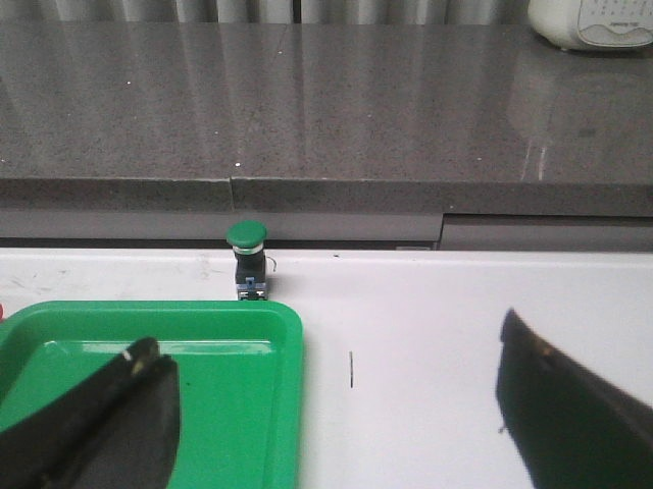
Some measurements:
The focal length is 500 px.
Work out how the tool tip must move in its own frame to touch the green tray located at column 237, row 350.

82 mm left, then 185 mm down, then 284 mm forward.

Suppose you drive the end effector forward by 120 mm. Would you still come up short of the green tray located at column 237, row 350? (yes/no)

Yes.

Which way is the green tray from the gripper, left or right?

Left.

